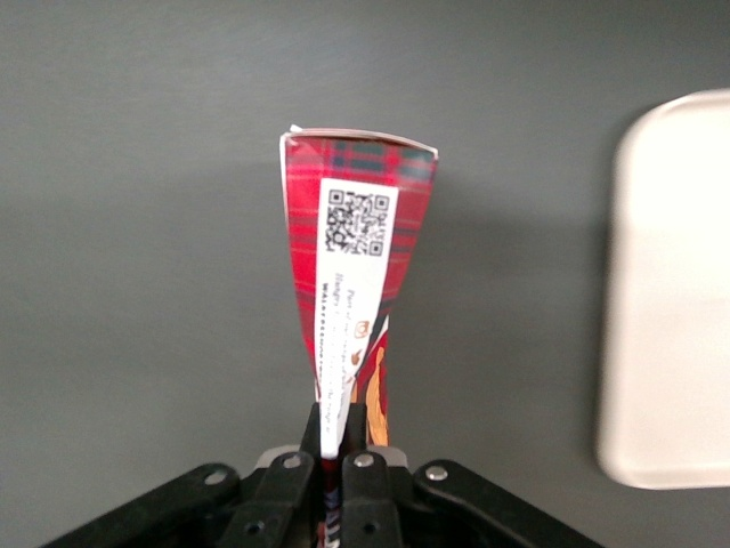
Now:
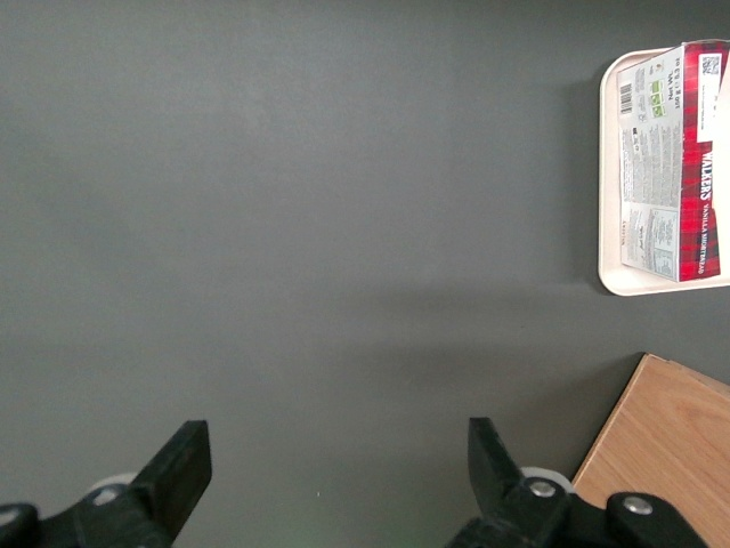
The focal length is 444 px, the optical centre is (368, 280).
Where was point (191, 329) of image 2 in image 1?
out of view
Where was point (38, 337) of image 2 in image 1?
out of view
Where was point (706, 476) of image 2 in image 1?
out of view
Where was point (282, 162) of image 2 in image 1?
[75, 269]
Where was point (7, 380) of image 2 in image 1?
out of view
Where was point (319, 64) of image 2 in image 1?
[121, 108]
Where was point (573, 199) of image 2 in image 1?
[562, 337]
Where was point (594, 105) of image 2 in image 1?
[607, 186]
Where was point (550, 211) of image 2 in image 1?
[523, 355]
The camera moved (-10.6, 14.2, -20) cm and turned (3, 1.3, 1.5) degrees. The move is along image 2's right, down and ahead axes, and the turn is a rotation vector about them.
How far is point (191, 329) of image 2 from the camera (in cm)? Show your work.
Same point in image 1: out of view, so can't triangulate
Estimated depth ~ 52.9 cm
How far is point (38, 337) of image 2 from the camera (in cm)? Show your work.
Same point in image 1: out of view, so can't triangulate
Estimated depth ~ 53.0 cm
